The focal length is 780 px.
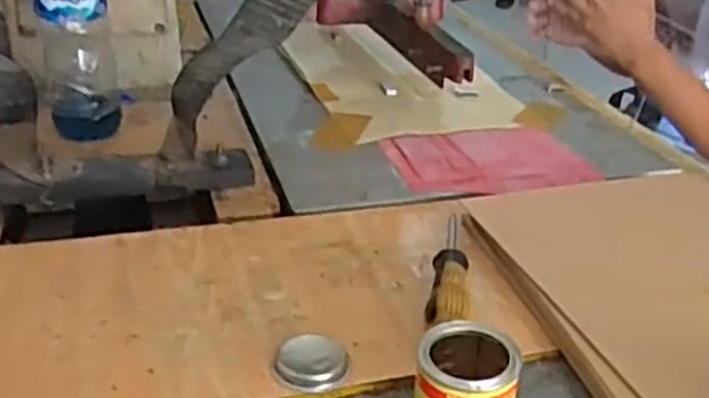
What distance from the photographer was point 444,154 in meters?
0.790

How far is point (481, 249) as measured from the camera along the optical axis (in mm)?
611

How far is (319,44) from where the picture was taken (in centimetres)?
109.3

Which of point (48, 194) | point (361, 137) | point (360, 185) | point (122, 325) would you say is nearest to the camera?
point (122, 325)

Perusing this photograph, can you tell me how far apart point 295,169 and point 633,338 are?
36.2 centimetres

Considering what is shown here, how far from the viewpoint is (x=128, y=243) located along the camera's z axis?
0.612 metres

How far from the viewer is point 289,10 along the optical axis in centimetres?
78.4

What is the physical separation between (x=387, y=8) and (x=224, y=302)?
535 millimetres

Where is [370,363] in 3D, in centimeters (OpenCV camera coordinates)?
(1.0, 10.4, 49.6)

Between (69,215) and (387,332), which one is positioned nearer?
(387,332)

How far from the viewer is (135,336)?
511 mm

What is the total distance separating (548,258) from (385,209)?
0.508ft

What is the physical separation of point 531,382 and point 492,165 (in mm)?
320

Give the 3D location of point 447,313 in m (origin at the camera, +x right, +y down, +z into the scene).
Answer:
(0.059, 0.073, 0.496)

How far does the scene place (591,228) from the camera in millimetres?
618

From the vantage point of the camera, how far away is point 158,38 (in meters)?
0.900

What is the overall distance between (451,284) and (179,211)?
0.281m

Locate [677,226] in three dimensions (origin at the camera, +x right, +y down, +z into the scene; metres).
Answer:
(0.259, 0.022, 0.616)

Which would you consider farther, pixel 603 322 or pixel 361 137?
pixel 361 137

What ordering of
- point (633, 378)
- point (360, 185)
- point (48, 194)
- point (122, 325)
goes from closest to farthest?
point (633, 378), point (122, 325), point (48, 194), point (360, 185)

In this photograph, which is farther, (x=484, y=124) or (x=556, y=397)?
(x=484, y=124)

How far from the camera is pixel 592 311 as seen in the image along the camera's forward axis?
0.535 m

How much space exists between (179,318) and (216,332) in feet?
0.093
